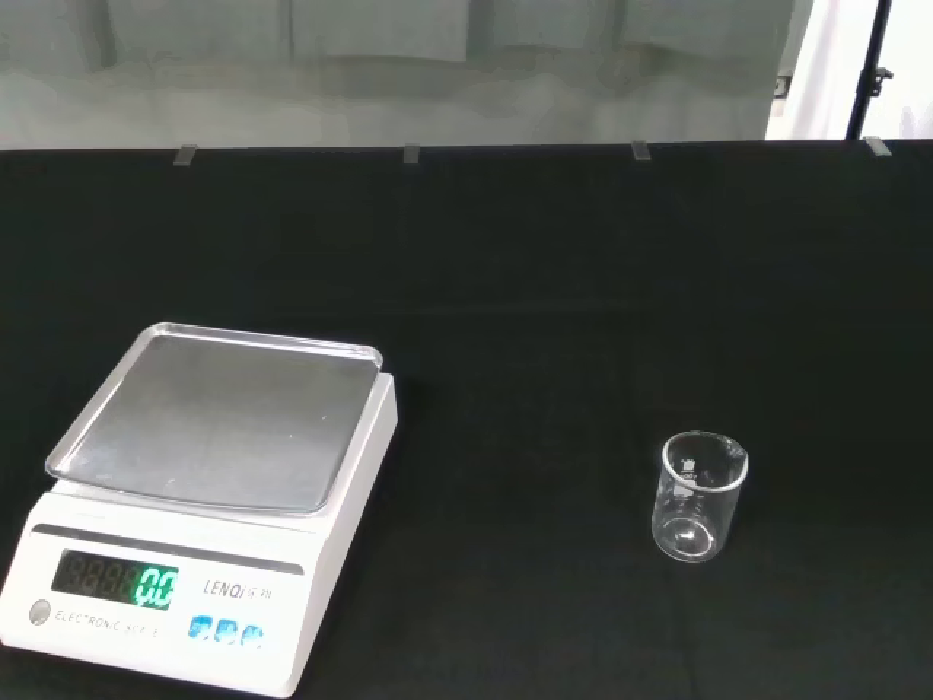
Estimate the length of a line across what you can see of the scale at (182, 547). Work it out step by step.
Real span ≈ 24.6 cm
Edge pixels: (141, 671), (259, 335)
Apparent span = √((259 − 141)² + (671 − 335)²) = 356 px
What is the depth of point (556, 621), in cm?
56.6
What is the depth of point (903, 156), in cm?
104.5
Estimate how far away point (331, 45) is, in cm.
130.8
